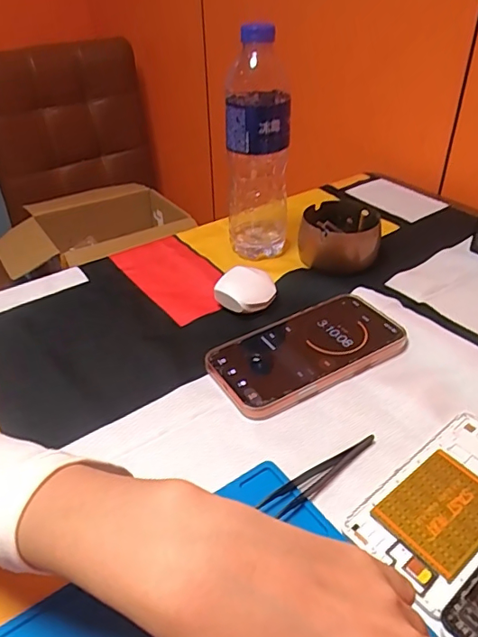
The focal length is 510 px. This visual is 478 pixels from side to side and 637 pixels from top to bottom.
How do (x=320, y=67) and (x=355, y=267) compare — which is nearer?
(x=355, y=267)

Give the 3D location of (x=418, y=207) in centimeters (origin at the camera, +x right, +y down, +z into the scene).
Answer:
(23.9, -14.8, 67.2)

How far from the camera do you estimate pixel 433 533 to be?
300 mm

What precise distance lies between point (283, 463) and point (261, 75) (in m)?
0.36

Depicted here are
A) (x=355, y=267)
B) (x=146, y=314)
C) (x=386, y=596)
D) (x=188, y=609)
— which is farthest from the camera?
(x=355, y=267)

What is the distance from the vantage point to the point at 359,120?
72.7 cm

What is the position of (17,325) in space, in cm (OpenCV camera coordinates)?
(-21.8, 0.7, 49.7)

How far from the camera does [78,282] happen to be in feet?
1.79

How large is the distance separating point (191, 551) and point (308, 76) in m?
0.59

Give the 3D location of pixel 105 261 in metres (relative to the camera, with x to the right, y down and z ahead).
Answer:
(-0.151, -0.065, 0.575)

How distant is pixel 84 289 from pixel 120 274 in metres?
0.04

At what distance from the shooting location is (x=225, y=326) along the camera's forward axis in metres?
0.47

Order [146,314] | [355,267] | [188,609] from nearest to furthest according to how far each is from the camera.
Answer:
[188,609] < [146,314] < [355,267]

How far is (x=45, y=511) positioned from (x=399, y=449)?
24.4 cm

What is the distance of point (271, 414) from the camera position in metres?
0.38

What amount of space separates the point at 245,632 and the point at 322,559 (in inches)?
1.63

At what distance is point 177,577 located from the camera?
16.1cm

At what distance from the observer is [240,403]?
38.6cm

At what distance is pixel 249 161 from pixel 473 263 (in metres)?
0.28

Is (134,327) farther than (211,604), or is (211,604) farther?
(134,327)

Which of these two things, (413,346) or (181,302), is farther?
(181,302)

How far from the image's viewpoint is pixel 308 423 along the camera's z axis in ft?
1.23

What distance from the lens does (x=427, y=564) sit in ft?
0.94
